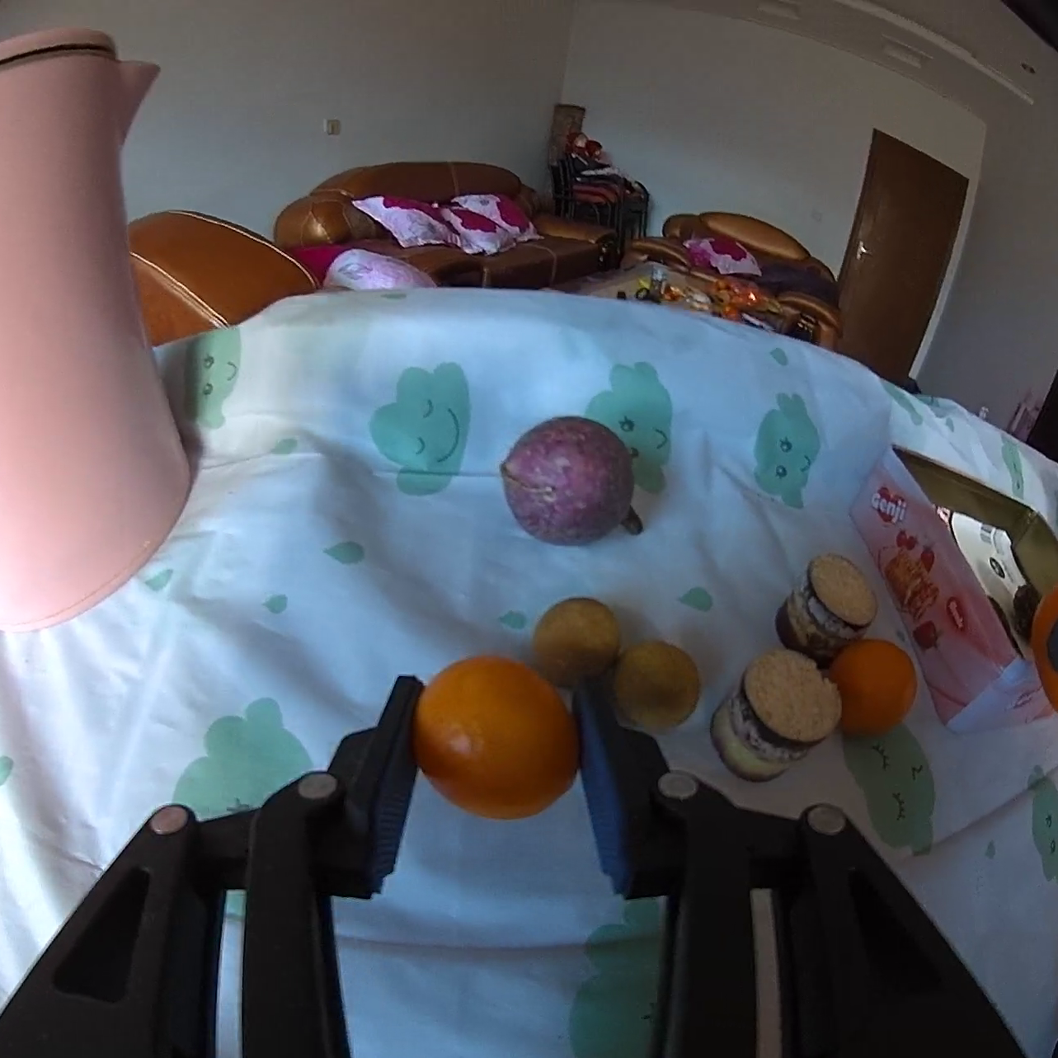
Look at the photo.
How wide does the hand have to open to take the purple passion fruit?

1.8 inches

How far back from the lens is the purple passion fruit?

6.5 inches

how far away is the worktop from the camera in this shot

6.1 inches

